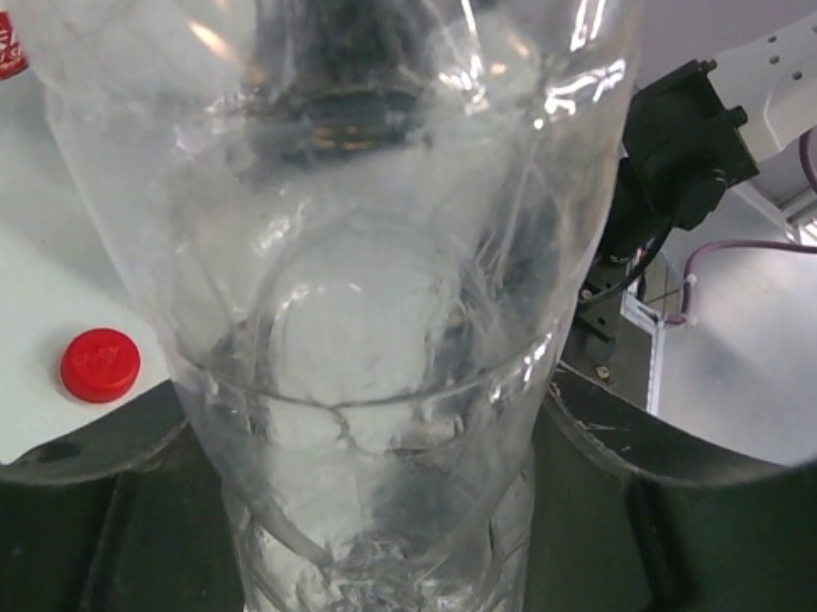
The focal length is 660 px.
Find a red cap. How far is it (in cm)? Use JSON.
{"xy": [100, 367], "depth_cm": 28.1}
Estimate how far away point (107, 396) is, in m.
0.28
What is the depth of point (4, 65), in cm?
29.2
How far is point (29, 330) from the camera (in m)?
0.29
